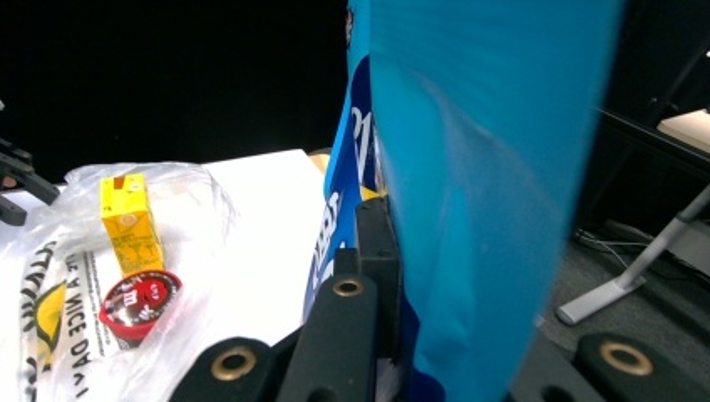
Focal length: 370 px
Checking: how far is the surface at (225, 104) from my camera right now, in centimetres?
Roughly 132.3 cm

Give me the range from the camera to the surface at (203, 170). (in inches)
Roughly 15.2 in

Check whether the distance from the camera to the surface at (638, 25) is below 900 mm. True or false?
False

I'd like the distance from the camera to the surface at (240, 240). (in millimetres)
Roughly 495 mm

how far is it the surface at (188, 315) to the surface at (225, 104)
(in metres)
Roughly 1.169 m

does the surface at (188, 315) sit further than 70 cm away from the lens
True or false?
False

